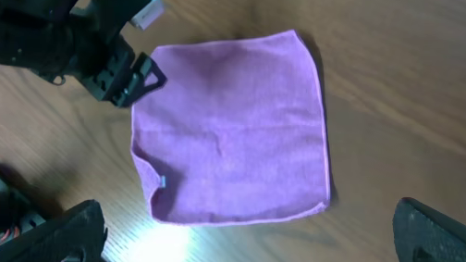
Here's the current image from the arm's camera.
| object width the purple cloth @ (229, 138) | 0.30 m |
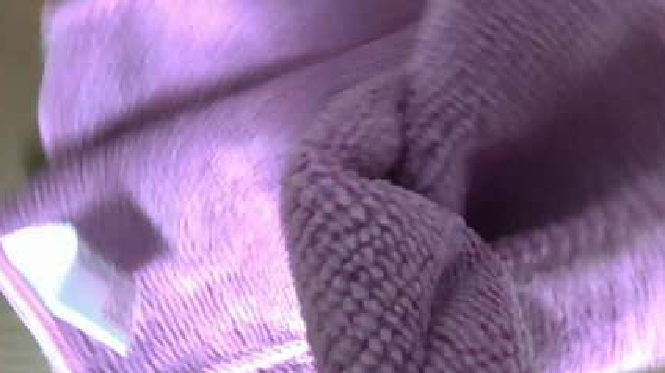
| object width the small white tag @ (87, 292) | 0.02 m |
